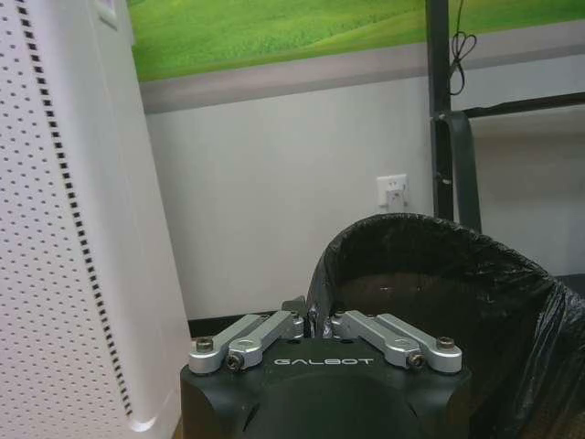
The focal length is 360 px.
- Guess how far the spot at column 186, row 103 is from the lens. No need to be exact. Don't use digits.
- ninety-nine centimetres
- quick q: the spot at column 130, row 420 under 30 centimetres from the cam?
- nope
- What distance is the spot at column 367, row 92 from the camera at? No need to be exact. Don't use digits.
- ninety-eight centimetres
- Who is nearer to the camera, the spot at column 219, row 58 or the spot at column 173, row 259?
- the spot at column 173, row 259
